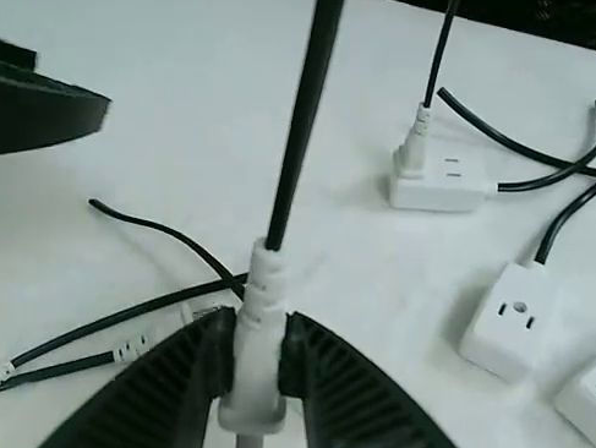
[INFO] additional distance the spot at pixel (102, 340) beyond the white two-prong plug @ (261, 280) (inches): 5
